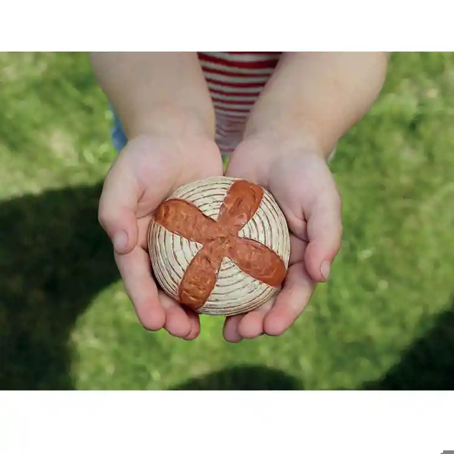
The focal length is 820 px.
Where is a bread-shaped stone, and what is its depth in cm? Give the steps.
Location: (220, 246)
Edges: (149, 229), (287, 263)
Span in pixels = sqrt((287 - 149)^2 + (263 - 229)^2) = 142 px
Actual span: about 7.4 cm
Depth = focal length * actual span / span in pixels = 820 * 7.4 / 142 = 42.7 cm
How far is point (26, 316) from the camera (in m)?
0.588
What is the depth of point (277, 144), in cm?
46.6
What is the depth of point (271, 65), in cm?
49.3
